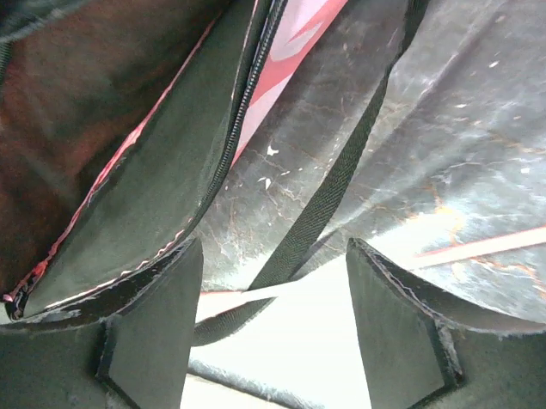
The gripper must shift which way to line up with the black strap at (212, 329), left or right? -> left
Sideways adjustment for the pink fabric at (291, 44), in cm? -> right: 1.0 cm
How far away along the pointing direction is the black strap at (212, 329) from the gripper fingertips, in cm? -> 3.1 cm
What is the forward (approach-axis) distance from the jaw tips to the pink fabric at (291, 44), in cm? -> 13.4 cm
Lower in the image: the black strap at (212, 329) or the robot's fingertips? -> the black strap at (212, 329)
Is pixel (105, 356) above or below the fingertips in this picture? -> below
